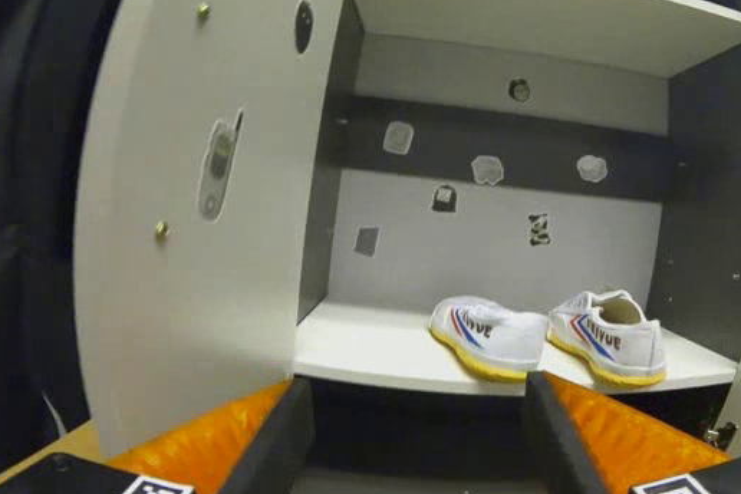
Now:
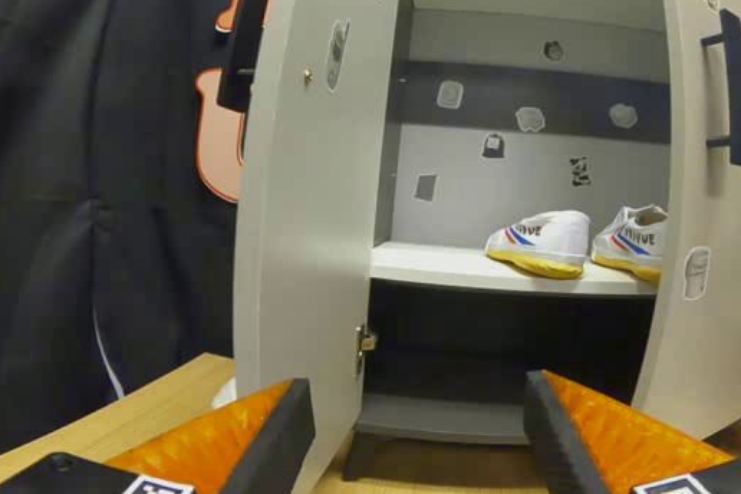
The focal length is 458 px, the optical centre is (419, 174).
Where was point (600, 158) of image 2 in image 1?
[563, 216]
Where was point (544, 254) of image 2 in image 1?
[493, 360]
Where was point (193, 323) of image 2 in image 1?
hidden
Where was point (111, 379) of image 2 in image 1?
[54, 422]
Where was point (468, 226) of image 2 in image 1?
[413, 286]
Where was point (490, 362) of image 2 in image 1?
[431, 437]
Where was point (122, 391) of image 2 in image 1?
[58, 423]
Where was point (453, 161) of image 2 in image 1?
[398, 213]
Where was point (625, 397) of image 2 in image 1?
hidden
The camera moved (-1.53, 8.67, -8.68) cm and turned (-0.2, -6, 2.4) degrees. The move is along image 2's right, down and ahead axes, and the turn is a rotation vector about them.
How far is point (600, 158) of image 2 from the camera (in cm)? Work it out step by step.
Match in image 1: (563, 216)
Lens distortion: too large to triangulate
Depth ~ 72.5 cm
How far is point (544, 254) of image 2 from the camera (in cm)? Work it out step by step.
Match in image 1: (493, 360)
Lens distortion: too large to triangulate
Depth ~ 44.4 cm
